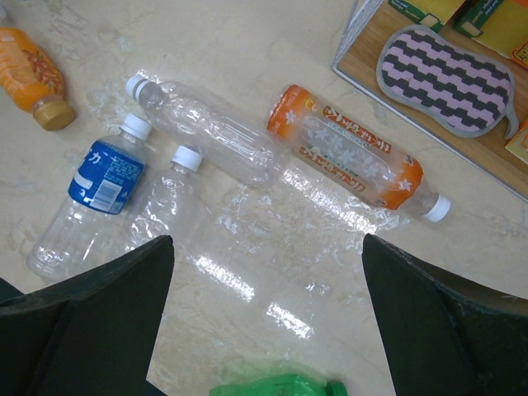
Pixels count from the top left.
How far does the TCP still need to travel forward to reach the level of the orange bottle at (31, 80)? 26.7 centimetres
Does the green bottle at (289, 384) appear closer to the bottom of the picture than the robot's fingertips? yes
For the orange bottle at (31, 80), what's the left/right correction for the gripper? left 27.8 centimetres
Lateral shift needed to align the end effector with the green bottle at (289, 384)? right 2.3 centimetres
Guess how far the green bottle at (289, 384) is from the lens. 36.9 centimetres
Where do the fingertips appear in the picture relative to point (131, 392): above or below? above
